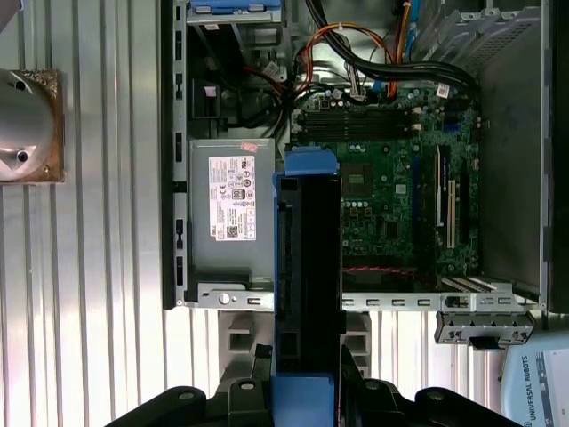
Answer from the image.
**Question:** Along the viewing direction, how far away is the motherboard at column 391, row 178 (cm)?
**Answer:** 45.4cm

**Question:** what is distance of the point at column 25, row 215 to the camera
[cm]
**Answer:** 49.6cm

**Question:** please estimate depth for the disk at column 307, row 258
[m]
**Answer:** 0.129m

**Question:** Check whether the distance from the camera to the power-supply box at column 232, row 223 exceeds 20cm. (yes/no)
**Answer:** Yes

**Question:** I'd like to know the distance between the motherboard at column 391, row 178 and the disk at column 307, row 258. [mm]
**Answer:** 356mm

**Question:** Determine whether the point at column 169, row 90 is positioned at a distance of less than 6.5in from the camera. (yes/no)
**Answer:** No

